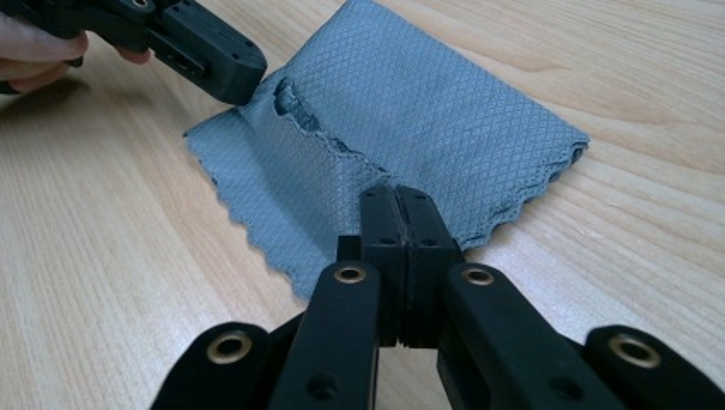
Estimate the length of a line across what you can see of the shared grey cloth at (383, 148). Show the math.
Actual size ≈ 10.8 cm
Endpoints: (262, 248), (481, 69)
Apparent size = √((481 − 262)² + (248 − 69)²) = 283 px
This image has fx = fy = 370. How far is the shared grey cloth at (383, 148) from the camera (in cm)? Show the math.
Distance = focal length × actual size / apparent size = 370 × 10.8 / 283 = 14.1 cm
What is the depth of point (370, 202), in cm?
9.7
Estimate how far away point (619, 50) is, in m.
0.171
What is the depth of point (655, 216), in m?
0.123
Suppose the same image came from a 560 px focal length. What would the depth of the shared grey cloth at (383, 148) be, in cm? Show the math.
Distance = focal length × actual size / apparent size = 560 × 10.8 / 283 = 21.4 cm
